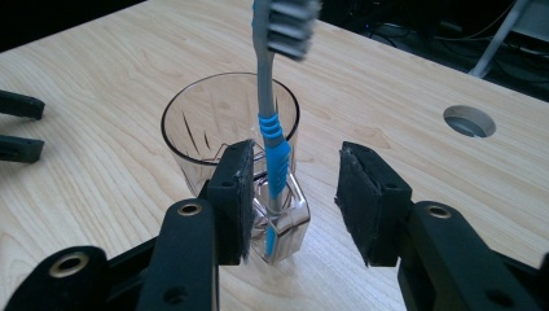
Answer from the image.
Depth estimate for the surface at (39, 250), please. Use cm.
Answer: 21.3
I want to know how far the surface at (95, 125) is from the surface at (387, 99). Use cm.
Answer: 32.5
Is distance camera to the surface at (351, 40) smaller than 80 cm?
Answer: Yep.
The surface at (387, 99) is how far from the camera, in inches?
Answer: 12.6
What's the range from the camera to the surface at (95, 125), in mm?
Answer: 303
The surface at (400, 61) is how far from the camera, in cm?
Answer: 36.8
